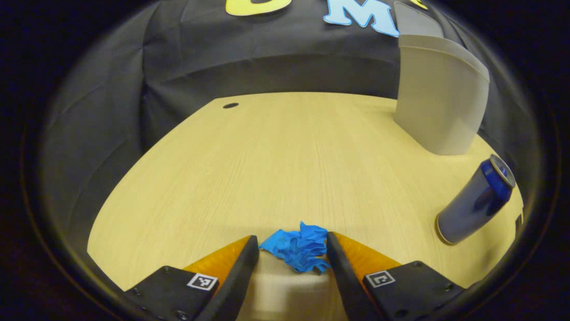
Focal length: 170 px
- If you measured straight from pixel x=308, y=166 to the pale wood-grain desktop near x=275, y=162 with a ruler, what would you get (centimeters)?
- about 5.3 cm
- how far apart pixel x=266, y=68 and pixel x=205, y=160
In centimeters, please.
- about 54.1 cm
- How far is pixel x=198, y=272 from pixel x=167, y=97 (centimeters)?
- about 93.8 cm
- What is the depth value of pixel x=205, y=160 (centimeters)?
- about 28.7 cm
- Quick one: pixel x=266, y=68 nearer the lens than the pale wood-grain desktop near x=275, y=162? Yes or no?
- no
- Can you tell how far pixel x=284, y=110 is from the camera (centimeters)?
- about 46.5 cm
